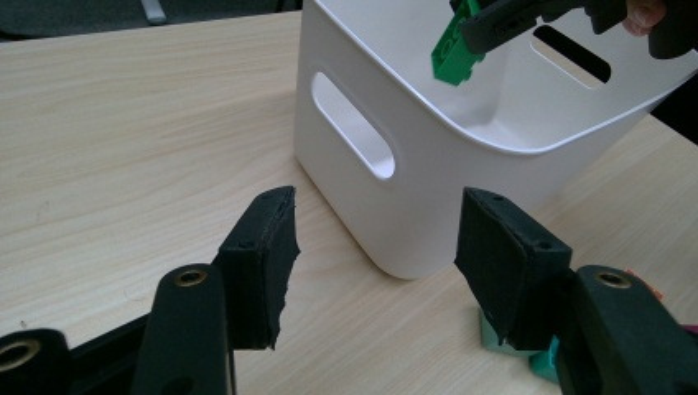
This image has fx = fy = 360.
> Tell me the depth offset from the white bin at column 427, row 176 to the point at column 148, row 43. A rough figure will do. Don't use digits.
Eight inches.
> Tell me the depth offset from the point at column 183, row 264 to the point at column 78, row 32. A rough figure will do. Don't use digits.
Forty-three inches.
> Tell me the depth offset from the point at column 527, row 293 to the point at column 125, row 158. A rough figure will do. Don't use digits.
Eight inches.
